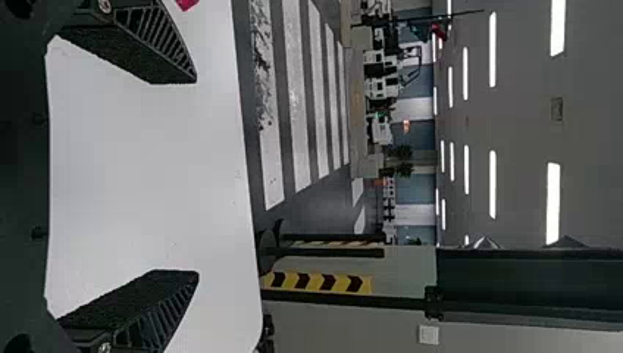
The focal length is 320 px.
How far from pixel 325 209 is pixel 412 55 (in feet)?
28.758

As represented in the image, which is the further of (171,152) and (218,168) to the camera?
(218,168)

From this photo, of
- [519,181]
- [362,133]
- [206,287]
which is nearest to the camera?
[206,287]

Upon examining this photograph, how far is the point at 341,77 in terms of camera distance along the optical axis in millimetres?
5945

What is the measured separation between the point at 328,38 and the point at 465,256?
14.049 feet

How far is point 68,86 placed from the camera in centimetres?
27.7

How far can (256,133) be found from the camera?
237.3cm

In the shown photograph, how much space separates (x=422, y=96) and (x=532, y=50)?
9930 millimetres

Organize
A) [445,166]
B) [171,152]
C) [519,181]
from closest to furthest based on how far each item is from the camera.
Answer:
[171,152] < [519,181] < [445,166]

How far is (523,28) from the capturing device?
4.263 metres

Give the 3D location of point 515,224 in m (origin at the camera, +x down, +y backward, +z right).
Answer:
(0.752, -4.840, 3.031)

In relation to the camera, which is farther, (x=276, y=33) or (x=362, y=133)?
(x=362, y=133)

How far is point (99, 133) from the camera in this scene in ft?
0.993

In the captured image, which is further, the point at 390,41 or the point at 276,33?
the point at 390,41

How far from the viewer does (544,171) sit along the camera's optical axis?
12.453ft

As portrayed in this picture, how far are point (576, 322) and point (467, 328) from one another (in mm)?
897

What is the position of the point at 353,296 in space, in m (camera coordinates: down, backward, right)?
(0.544, -1.428, 0.165)

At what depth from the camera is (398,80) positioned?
9.546 m

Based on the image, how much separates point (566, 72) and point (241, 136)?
388.8 centimetres

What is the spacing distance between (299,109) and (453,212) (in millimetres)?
8429

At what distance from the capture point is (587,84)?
2.882m

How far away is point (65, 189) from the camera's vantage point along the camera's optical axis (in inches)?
10.66

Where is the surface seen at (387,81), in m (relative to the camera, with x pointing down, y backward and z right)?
(-2.711, -9.242, 2.048)
